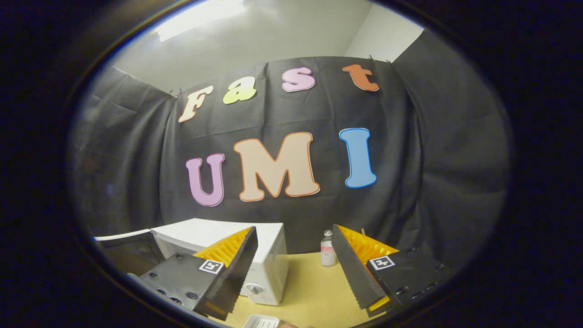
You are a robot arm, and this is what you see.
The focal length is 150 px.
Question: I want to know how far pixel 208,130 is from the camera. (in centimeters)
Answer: About 71.0 cm

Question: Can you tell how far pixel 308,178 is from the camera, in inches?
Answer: About 24.1 in

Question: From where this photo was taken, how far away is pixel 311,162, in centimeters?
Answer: About 62.1 cm

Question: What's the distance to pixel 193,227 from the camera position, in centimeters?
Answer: About 38.0 cm

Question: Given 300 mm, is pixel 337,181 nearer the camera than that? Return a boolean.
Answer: False

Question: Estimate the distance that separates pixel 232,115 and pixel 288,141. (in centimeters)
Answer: About 36.8 cm

